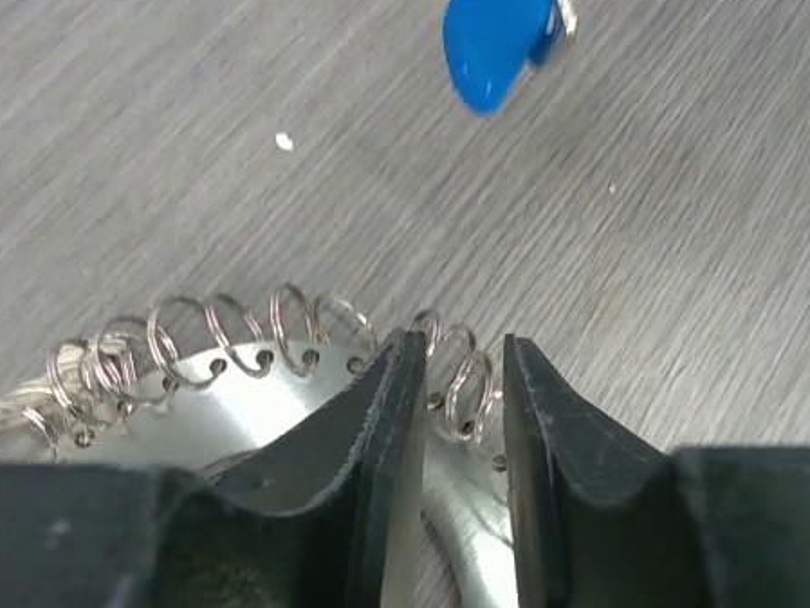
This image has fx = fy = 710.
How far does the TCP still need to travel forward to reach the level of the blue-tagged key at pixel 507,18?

Estimated 17mm.

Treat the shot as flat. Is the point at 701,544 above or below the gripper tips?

The point at 701,544 appears below the gripper tips in the shot.

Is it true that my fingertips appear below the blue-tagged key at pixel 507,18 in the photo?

Yes.

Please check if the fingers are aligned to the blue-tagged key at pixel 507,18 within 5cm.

No.

